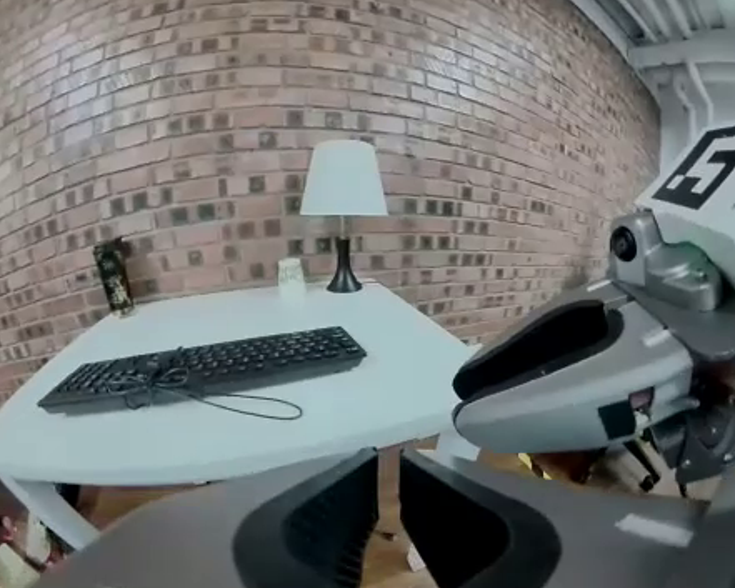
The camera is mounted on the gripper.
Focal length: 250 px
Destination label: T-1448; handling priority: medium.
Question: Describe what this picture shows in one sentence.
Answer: A robot's gripper is in front of a white table holding a black keyboard, a lamp and two small upright objects, with a brick wall behind.

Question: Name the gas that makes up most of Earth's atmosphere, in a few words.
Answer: Nitrogen

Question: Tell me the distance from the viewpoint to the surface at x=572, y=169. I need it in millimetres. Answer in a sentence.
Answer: I'd estimate 983 mm.

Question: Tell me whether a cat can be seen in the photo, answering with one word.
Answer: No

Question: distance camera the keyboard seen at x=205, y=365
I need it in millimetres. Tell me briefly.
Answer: Maybe 279 mm.

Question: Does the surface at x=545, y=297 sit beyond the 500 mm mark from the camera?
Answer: Yep

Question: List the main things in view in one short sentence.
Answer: There is a white table, a black keyboard with a cable, a lamp, a small pale cup-like object, a dark patterned cylinder, a brick wall and parts of a robot.

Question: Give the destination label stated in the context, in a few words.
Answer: T-1448

